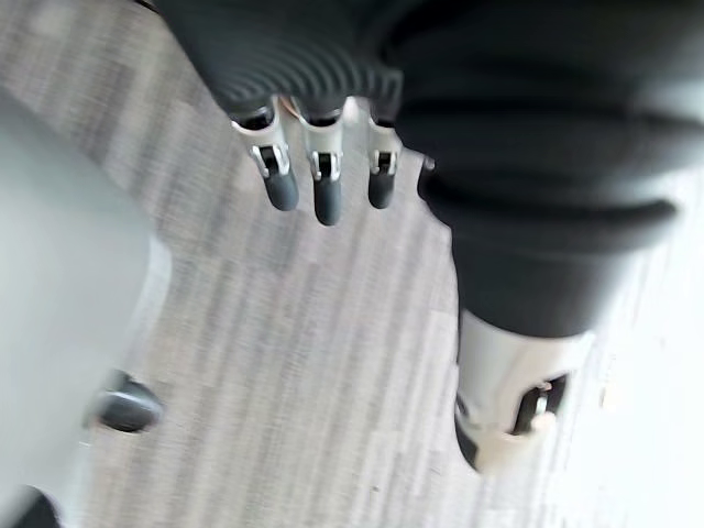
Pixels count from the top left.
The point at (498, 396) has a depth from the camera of 8.2cm.
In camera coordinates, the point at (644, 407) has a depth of 127.0cm.
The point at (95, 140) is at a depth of 47.6cm.
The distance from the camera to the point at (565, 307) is 6.6cm.
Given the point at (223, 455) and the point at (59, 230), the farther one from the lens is the point at (223, 455).
